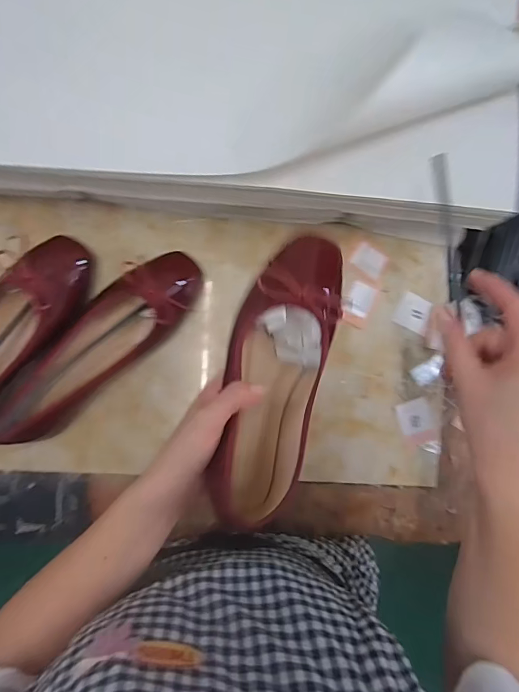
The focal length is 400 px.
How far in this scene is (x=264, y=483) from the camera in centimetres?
32.6

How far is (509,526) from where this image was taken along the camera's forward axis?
29.0cm

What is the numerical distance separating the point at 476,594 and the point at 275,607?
0.564ft

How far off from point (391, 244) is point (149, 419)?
33.2 cm

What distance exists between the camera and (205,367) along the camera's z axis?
43.3 centimetres

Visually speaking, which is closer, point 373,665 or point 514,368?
point 373,665

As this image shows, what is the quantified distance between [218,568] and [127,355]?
8.39 inches

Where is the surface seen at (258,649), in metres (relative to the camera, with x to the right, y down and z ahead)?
(-0.001, 0.193, 0.240)

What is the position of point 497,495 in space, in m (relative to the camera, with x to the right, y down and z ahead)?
(0.176, 0.112, 0.288)

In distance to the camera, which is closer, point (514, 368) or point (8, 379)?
point (514, 368)

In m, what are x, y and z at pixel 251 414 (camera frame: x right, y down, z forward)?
(-0.007, 0.059, 0.335)

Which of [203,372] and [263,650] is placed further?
[203,372]

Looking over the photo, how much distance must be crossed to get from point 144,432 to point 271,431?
0.530ft

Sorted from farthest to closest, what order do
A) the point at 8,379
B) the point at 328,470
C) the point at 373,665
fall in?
the point at 328,470 → the point at 8,379 → the point at 373,665

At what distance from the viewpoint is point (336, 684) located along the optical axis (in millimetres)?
223

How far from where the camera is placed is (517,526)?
0.288 meters

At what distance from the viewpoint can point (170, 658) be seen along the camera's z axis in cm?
22.3

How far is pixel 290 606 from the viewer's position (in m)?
0.271

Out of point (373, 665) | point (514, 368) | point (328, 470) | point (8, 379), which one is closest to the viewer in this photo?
point (373, 665)

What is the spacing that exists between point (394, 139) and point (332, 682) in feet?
1.368

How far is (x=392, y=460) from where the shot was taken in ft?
1.458

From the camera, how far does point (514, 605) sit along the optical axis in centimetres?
29.5

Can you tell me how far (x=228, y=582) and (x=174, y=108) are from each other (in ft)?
1.534
